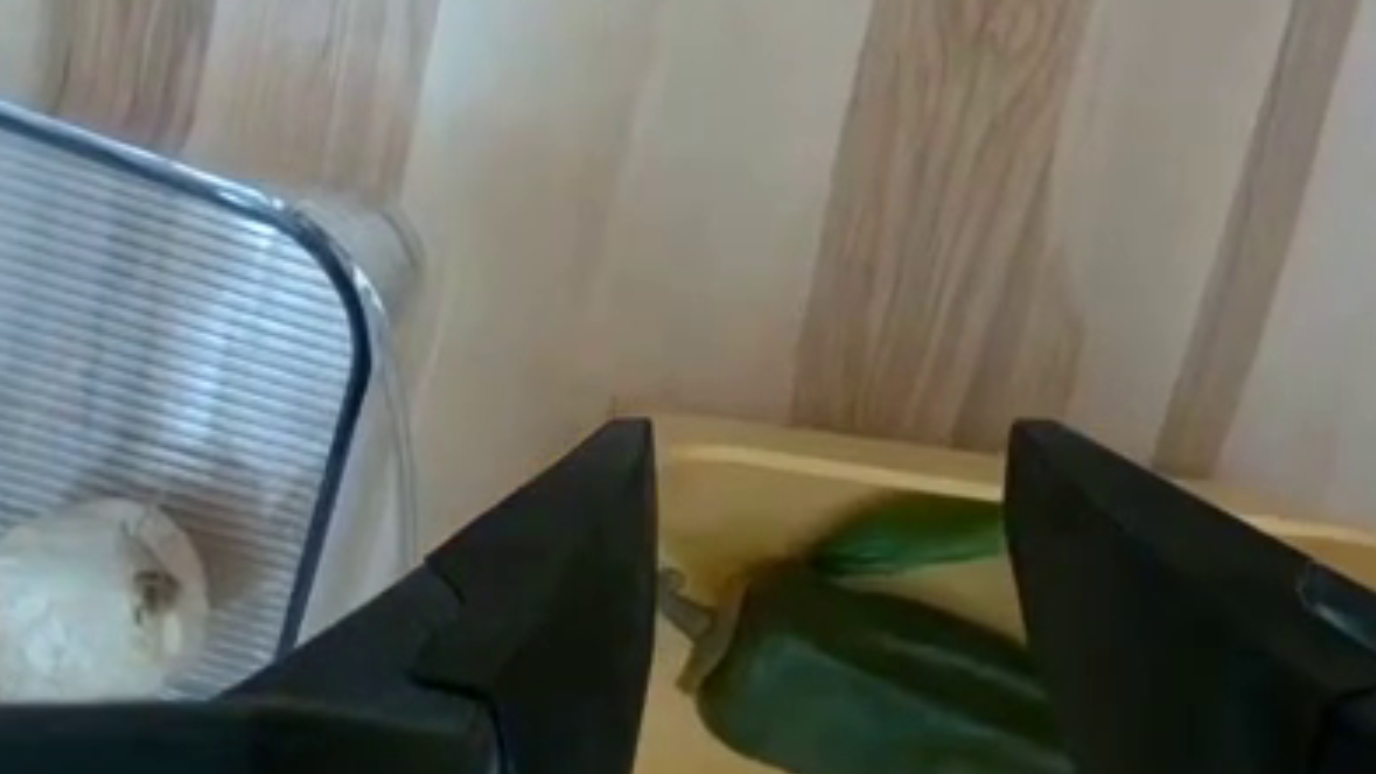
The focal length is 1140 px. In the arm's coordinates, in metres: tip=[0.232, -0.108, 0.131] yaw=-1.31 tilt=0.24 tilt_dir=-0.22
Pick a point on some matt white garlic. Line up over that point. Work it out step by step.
Matt white garlic: pixel (71, 593)
Spot straight below the gripper: (708, 282)
Offset right in the image ≈ -0.120 m
Offset up in the image ≈ -0.051 m
Image right, in the arm's axes = (cos(yaw), sin(yaw)) = (cos(-1.31), sin(-1.31)) = (0.258, -0.966)
Image up, in the arm's axes = (-sin(yaw), cos(yaw)) = (0.966, 0.258)
Move = offset right * image right + offset up * image up = -0.120 * (0.258, -0.966) + (-0.051) * (0.966, 0.258) = (-0.080, 0.103) m
Goal = tip + move = (0.232, -0.108) + (-0.080, 0.103) = (0.152, -0.005) m
Distance to move = sqrt((-0.080)^2 + 0.103^2) = 0.130 m
Lined up before moving (within 0.02 m)? 0.130 >= 0.02, so no
